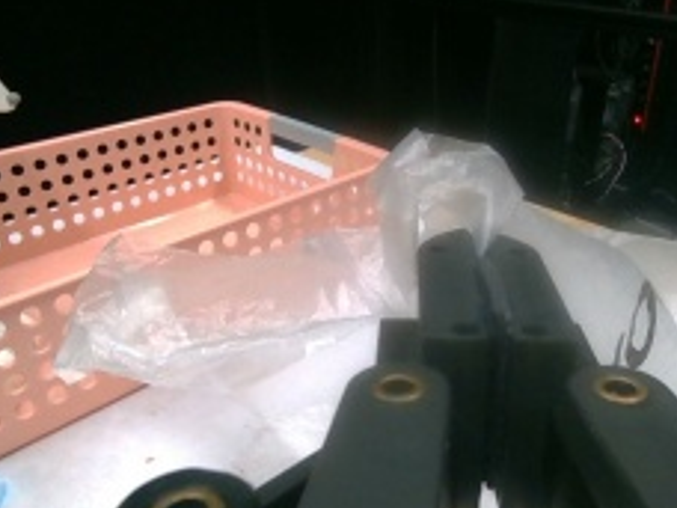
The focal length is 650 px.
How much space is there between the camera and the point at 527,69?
159.1 cm

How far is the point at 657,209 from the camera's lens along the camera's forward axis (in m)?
1.854

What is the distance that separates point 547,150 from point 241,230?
5.119 feet

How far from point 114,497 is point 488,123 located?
4.597 feet

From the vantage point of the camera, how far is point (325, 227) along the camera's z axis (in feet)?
1.330

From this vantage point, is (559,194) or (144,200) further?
(559,194)

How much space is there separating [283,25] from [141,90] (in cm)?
45.3

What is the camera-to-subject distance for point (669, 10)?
5.895 ft

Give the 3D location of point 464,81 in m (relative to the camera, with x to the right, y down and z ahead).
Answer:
(0.307, -0.416, 1.541)

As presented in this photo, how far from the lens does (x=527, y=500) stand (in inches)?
3.15

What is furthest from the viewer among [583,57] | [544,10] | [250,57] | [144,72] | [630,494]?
[583,57]

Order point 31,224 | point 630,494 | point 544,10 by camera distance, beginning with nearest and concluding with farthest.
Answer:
point 630,494 → point 31,224 → point 544,10

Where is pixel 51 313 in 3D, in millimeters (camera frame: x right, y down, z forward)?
(-128, 27, 309)

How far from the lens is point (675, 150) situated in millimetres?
1842

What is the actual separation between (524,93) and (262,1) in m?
0.671

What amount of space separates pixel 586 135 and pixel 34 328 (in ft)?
5.994

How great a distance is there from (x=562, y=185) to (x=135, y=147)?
5.204 feet

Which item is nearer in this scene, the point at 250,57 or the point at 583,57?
the point at 250,57

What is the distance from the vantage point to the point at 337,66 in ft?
5.182

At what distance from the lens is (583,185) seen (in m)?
1.901

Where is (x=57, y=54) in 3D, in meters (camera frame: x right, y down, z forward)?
(-0.493, -0.354, 1.225)

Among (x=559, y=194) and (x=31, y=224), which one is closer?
(x=31, y=224)

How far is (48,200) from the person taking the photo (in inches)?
19.65
